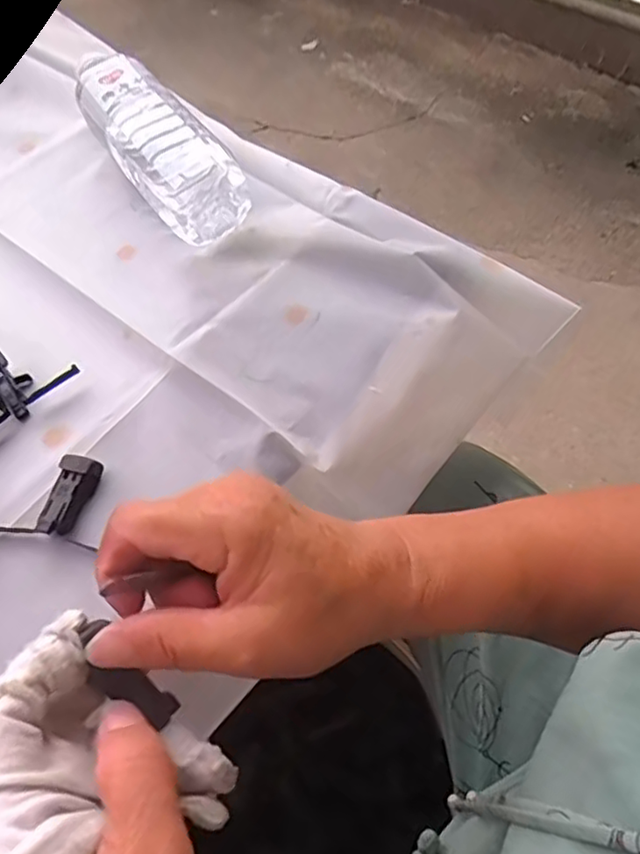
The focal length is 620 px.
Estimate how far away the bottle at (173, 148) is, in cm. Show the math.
Edge pixels: (83, 59), (234, 230)
True span: about 17.1 cm
Apparent span = sqrt((234 - 83)^2 + (230 - 59)^2) = 228 px
Distance = focal length * true span / apparent span = 620 * 17.1 / 228 = 46.5 cm
